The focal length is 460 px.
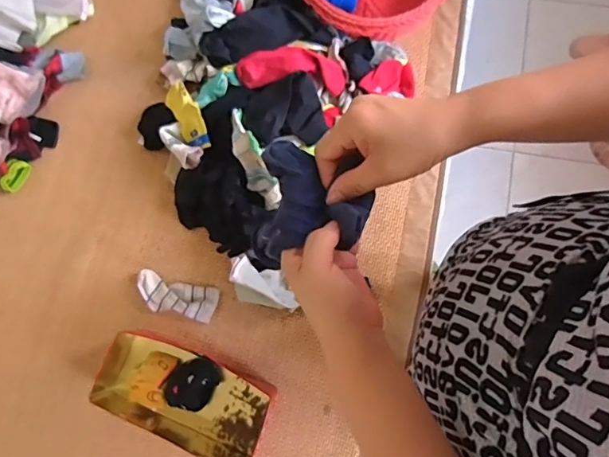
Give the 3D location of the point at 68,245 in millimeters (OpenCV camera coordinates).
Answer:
(-453, 33, 851)

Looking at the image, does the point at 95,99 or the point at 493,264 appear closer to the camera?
the point at 493,264

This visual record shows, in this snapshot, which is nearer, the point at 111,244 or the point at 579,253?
the point at 579,253

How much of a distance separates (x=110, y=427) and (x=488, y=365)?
0.705 metres

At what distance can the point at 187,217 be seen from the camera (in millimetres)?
852

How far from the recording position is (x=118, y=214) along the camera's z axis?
87.2cm

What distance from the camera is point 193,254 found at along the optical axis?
0.858m

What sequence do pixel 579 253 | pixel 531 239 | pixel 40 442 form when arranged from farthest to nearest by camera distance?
pixel 40 442 > pixel 531 239 > pixel 579 253

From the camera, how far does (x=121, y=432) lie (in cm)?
79.4

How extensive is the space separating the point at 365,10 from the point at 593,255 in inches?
28.98

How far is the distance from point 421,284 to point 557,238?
1.576ft

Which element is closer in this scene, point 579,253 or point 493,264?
point 579,253

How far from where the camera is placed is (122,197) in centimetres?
87.9

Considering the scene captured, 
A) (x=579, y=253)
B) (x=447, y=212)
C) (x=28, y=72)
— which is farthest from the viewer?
(x=447, y=212)

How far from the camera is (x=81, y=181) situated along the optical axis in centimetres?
88.0

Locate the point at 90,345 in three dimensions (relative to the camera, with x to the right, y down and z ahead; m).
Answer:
(-0.399, 0.219, 0.831)

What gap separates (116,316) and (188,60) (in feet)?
1.667

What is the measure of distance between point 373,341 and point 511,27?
55.53 inches

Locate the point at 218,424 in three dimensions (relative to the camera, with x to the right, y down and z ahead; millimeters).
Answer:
(-152, 344, 801)

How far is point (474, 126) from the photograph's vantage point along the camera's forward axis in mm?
341

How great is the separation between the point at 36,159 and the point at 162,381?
509 millimetres

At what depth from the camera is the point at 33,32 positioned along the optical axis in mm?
914

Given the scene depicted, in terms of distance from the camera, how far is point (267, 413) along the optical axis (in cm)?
79.8
